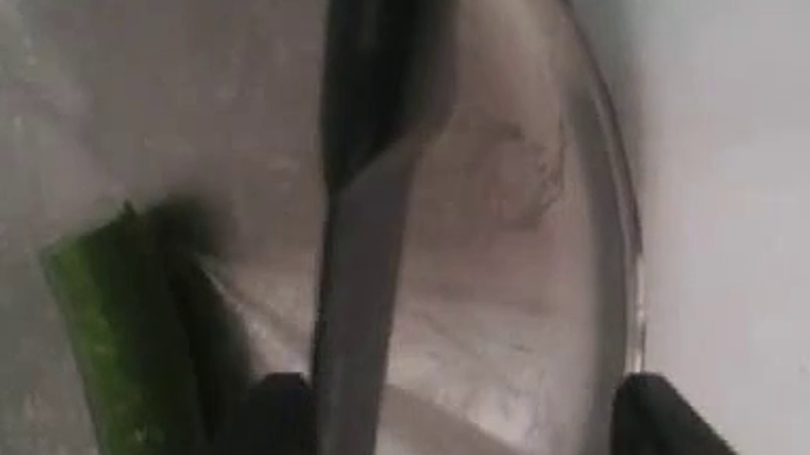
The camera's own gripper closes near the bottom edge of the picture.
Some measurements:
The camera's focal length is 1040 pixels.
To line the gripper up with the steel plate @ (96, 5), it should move 10.1 centimeters to the left and 1.2 centimeters up.
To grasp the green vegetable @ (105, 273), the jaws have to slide left.
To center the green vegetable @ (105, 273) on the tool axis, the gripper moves 8.8 centimeters to the left and 4.5 centimeters down.
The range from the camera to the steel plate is 29.4 centimeters.
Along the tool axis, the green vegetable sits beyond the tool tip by 13.7 centimeters.
